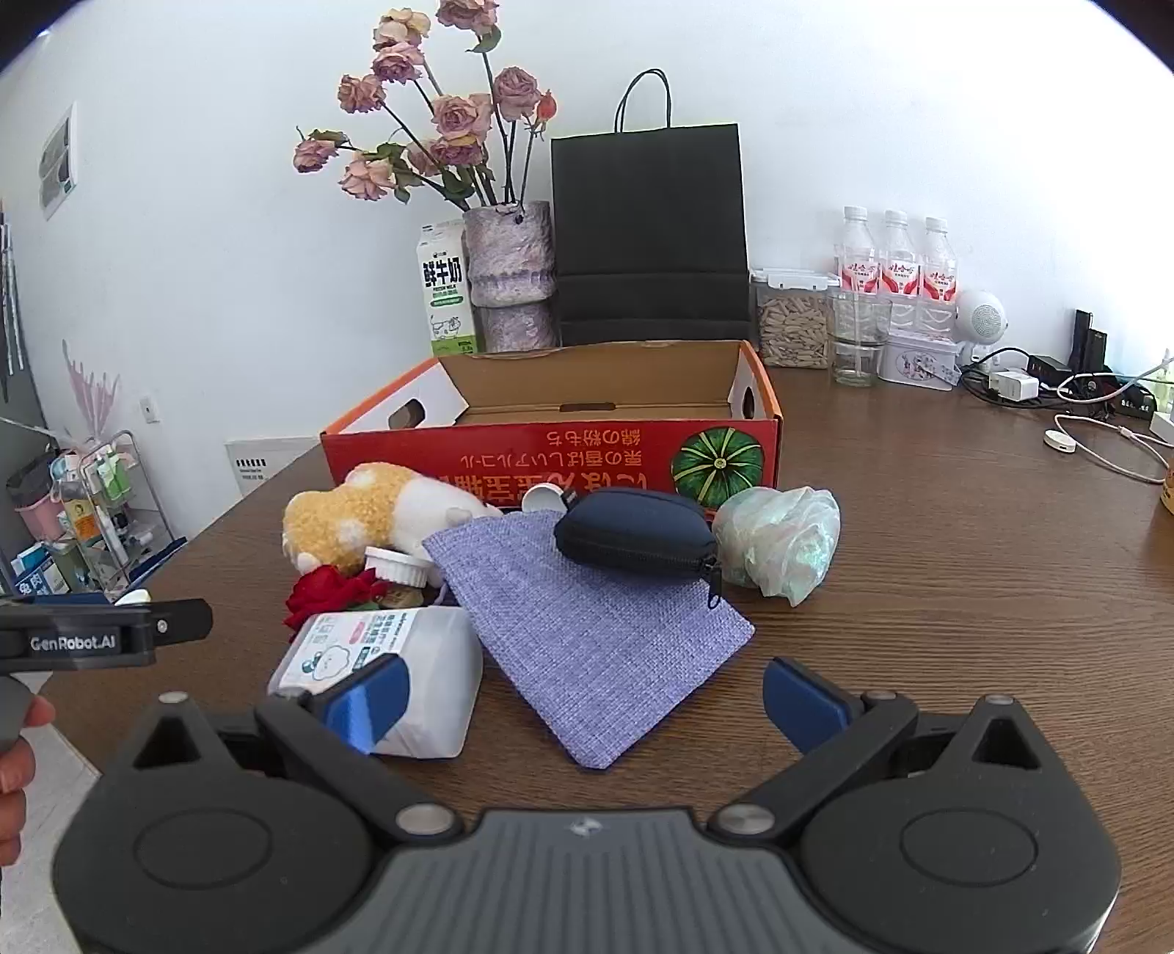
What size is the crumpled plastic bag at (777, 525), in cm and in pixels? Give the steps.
Actual size: about 5.3 cm
Endpoints: (756, 589), (789, 490)
Size in the image = sqrt((789 - 756)^2 + (589 - 490)^2) = 104 px
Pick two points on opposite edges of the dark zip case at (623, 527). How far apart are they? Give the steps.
Actual size: about 7.0 cm
Endpoints: (567, 509), (717, 559)
Size in the image = sqrt((717 - 567)^2 + (559 - 509)^2) = 158 px
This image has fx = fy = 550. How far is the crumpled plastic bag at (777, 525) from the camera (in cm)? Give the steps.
Depth = focal length * actual size / size in the image = 550 * 5.3 / 104 = 28.0 cm
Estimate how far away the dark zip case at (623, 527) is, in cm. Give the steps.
Depth = focal length * actual size / size in the image = 550 * 7.0 / 158 = 24.4 cm
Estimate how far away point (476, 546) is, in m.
0.271
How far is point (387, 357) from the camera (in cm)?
94.5
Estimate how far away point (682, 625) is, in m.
0.238
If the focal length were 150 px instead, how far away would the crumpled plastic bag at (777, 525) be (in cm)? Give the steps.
Depth = focal length * actual size / size in the image = 150 * 5.3 / 104 = 7.6 cm
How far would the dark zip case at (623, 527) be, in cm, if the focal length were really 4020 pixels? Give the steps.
Depth = focal length * actual size / size in the image = 4020 * 7.0 / 158 = 178.1 cm
